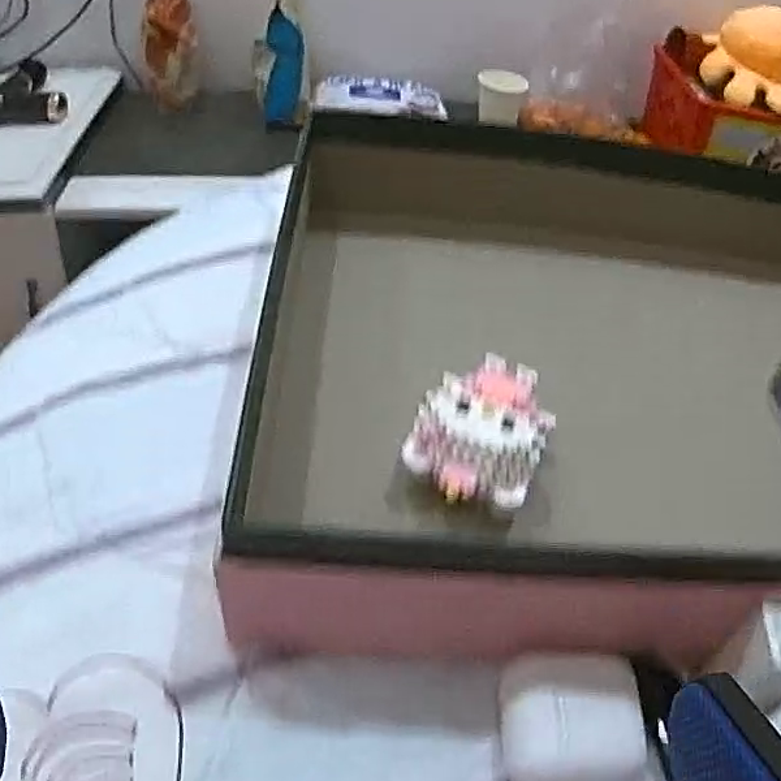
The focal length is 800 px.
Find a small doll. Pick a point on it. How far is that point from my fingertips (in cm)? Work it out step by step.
Where the fingertips would meet: pixel (327, 658), depth ≈ 13.1 cm
Small doll: pixel (482, 435), depth ≈ 25.4 cm
Ahead = object depth - fingertip depth = 25.4 - 13.1 = 12.3 cm
Right of the fingertips ≈ 4.9 cm
Down from the fingertips ≈ -3.9 cm
Distance = √(ahead² + right² + down²) = √(12.3² + 4.9² + (-3.9)²) = 13.8 cm
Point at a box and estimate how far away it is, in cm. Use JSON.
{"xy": [656, 283], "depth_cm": 35.9}
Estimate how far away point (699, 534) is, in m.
0.26
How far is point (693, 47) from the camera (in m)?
0.98
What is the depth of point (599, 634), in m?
0.22
